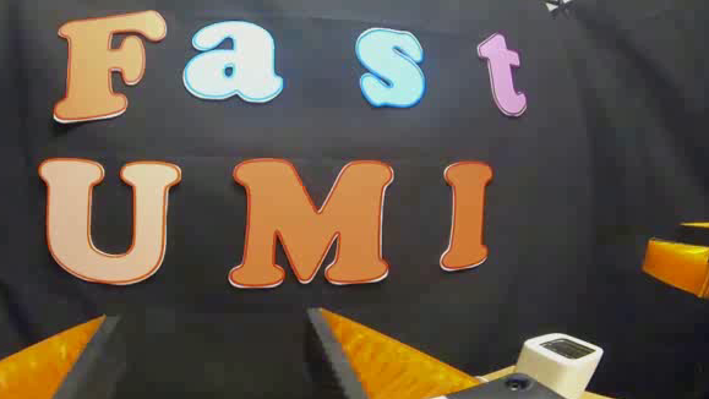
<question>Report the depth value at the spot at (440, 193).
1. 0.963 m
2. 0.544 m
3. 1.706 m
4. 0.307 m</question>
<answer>1. 0.963 m</answer>
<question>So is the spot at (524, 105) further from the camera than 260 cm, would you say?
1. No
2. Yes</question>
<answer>1. No</answer>
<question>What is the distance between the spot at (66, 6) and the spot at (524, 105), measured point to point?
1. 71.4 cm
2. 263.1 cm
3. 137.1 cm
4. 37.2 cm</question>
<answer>3. 137.1 cm</answer>
